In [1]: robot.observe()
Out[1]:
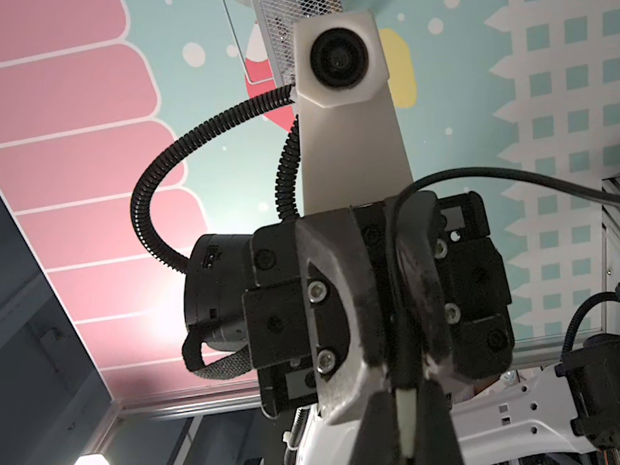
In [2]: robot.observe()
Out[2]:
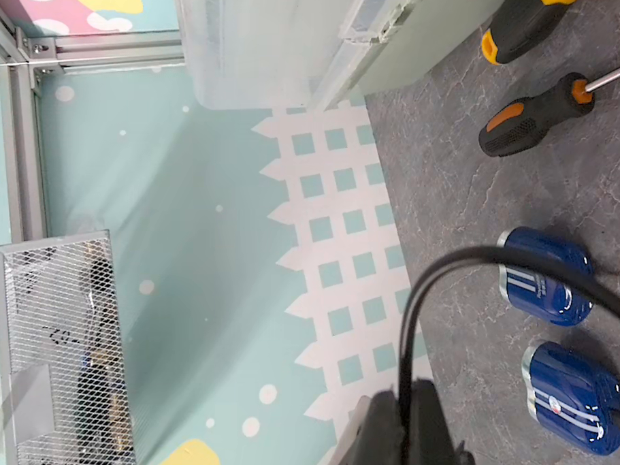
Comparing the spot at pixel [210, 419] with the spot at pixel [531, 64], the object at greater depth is the spot at pixel [210, 419].
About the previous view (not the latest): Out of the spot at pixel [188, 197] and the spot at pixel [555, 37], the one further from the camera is the spot at pixel [188, 197].
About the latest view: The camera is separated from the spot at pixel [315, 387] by 64.0 cm.
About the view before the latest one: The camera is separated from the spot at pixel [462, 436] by 44.1 cm.
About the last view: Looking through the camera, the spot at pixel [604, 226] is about 25.4 cm away.
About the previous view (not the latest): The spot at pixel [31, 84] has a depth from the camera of 72.5 cm.
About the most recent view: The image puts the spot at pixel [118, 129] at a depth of 65.0 cm.
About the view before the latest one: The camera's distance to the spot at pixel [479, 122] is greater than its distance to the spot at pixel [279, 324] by 42.4 cm.
